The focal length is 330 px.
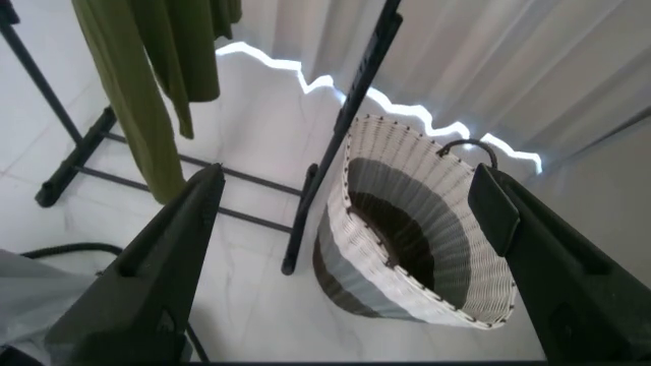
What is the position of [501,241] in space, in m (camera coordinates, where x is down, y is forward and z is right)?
(0.032, 0.172, 0.095)

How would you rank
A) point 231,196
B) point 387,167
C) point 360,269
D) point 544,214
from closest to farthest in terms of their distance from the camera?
1. point 544,214
2. point 360,269
3. point 387,167
4. point 231,196

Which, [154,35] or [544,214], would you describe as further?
[154,35]

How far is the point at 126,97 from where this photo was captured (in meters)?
0.470

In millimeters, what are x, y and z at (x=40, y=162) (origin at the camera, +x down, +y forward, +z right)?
(-56, 988, -863)

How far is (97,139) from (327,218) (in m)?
0.817

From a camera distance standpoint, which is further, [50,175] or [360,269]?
[50,175]

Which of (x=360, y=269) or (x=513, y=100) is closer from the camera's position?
(x=360, y=269)

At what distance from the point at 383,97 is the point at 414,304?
999 mm

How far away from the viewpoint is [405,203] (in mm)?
981

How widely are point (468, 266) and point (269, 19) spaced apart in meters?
1.120

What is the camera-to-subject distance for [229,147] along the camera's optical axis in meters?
1.171

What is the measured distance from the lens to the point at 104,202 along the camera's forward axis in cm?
97.5

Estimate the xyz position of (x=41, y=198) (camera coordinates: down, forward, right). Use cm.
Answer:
(5.2, 91.9, -80.0)

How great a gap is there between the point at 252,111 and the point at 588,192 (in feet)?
4.137

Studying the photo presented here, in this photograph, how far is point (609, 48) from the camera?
1019mm

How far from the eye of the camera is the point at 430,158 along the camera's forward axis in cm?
81.5

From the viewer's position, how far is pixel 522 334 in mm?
1075

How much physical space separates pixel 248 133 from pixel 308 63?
0.390 meters

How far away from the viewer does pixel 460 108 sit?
1.371 metres

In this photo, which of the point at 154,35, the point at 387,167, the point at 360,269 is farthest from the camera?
the point at 387,167

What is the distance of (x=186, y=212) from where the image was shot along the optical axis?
0.152 m

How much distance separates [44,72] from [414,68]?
4.438ft
